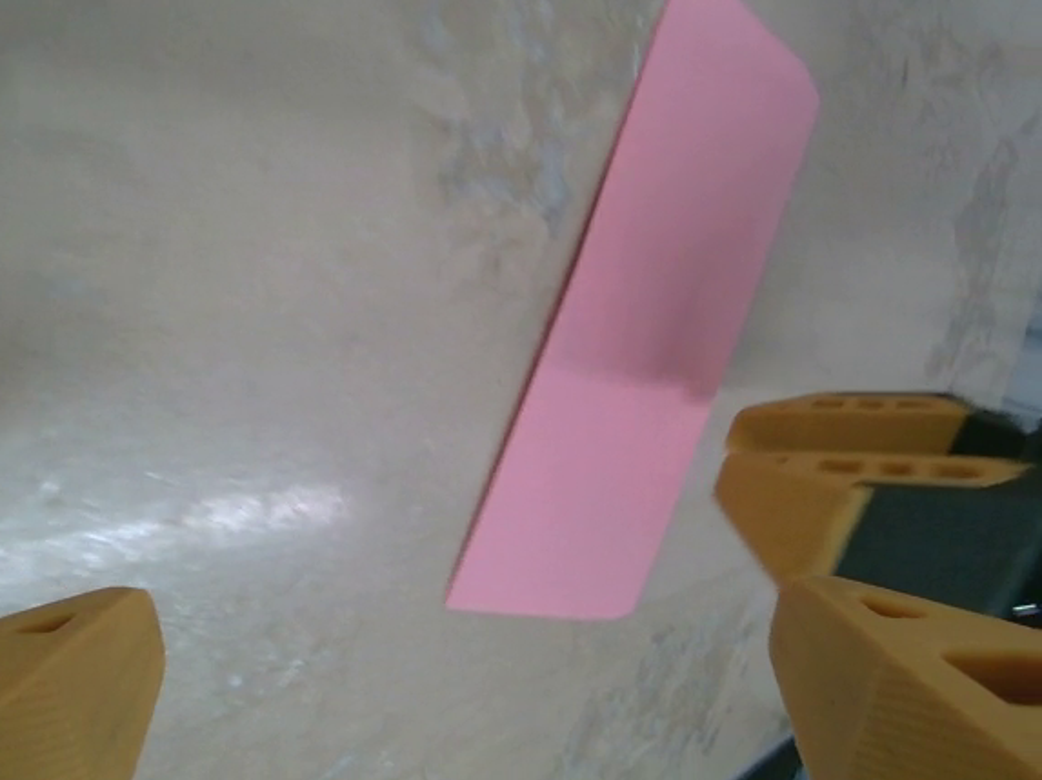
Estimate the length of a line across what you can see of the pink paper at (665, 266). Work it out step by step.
True size ≈ 20.4 cm
Endpoints: (536, 615), (757, 20)
Apparent size = √((757 - 536)² + (615 - 20)²) = 635 px
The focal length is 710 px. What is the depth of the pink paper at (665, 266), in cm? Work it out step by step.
Depth = focal length × true size / apparent size = 710 × 20.4 / 635 = 22.8 cm
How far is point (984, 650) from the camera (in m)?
0.07
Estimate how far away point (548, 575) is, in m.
0.23
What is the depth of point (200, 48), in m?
0.12
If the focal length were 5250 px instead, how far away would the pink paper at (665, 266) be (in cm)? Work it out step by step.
Depth = focal length × true size / apparent size = 5250 × 20.4 / 635 = 168.7 cm
